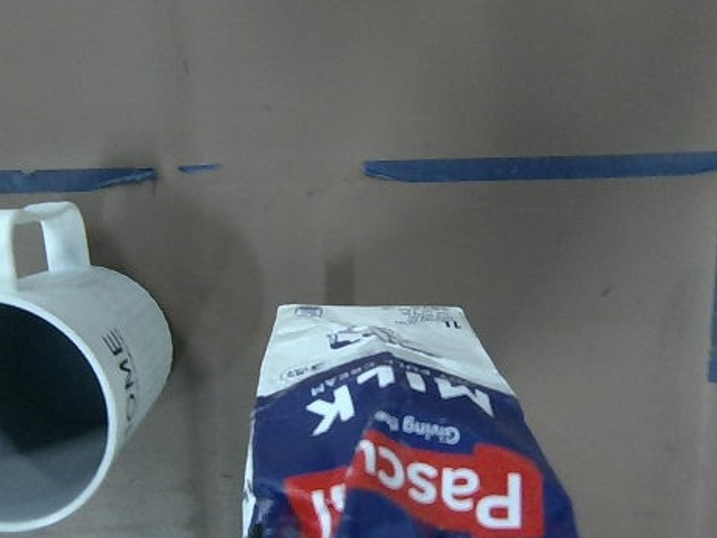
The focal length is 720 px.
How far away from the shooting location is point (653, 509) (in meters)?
0.351

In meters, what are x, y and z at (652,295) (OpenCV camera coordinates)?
(0.136, 0.012, 0.336)

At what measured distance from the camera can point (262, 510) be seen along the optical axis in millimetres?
134

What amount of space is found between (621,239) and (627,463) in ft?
0.359

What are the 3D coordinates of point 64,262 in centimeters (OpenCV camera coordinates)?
(-12.5, -0.3, 30.6)

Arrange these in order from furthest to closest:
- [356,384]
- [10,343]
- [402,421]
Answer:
[10,343]
[356,384]
[402,421]

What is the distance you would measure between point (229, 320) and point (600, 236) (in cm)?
17.4

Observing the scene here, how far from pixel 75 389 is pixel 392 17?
218mm

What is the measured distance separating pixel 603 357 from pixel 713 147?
106 millimetres

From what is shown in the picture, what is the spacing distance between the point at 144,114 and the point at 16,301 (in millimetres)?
116

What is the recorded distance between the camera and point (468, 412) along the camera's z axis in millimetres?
161

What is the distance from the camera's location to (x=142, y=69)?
0.315m

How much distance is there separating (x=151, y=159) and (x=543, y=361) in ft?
0.658

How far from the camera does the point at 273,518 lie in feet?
0.436

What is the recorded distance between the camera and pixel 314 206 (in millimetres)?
326

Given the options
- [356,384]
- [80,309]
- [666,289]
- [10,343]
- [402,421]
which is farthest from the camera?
[666,289]

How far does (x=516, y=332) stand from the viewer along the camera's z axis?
337 mm

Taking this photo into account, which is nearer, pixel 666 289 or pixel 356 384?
pixel 356 384

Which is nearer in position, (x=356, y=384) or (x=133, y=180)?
(x=356, y=384)

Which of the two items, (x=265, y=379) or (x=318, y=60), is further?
(x=318, y=60)

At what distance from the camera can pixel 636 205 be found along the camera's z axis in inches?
12.98

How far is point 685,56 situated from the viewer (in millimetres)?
320

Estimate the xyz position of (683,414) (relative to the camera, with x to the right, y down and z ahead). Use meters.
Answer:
(0.155, 0.069, 0.345)
